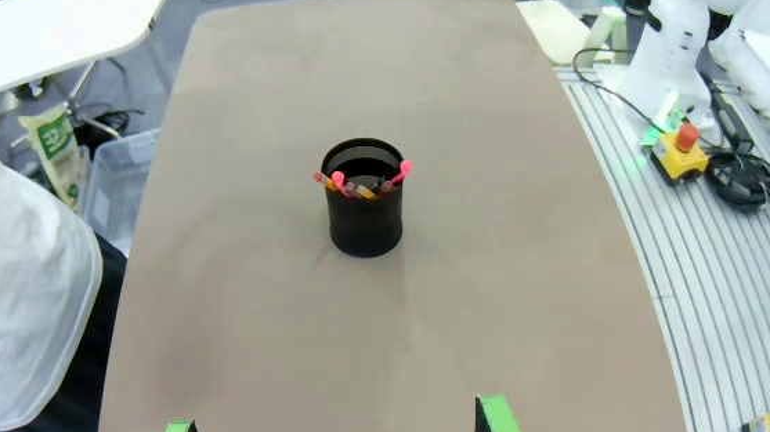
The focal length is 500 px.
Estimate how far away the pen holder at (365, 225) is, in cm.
52.6
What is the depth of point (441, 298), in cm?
50.8
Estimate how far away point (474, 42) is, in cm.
72.9
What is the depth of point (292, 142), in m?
0.640
